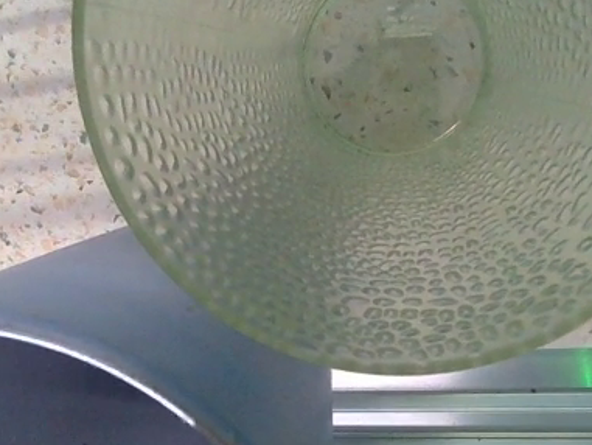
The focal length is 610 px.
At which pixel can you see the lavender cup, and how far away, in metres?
(33, 427), 0.132 metres

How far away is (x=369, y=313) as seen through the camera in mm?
87

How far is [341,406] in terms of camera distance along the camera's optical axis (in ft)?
0.679

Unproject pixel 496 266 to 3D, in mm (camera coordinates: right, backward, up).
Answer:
(30, -91, -7)

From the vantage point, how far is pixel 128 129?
0.269 ft

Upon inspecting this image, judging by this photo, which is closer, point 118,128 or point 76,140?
point 118,128

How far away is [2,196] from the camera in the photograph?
0.209 m

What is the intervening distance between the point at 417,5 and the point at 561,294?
0.120 metres

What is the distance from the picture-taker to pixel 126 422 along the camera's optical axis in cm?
14.7

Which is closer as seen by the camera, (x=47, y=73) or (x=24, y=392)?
(x=24, y=392)

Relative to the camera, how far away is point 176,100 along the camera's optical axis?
9.3cm

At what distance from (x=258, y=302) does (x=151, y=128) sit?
0.029 m

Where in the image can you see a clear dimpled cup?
(420,115)

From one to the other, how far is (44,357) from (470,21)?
141 millimetres

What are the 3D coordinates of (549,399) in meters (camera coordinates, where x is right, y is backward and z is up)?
(0.084, -0.197, -0.059)

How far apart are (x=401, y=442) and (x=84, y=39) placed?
0.178 metres

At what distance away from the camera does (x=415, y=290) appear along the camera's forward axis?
0.304 feet

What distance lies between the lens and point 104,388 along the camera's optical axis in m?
0.147
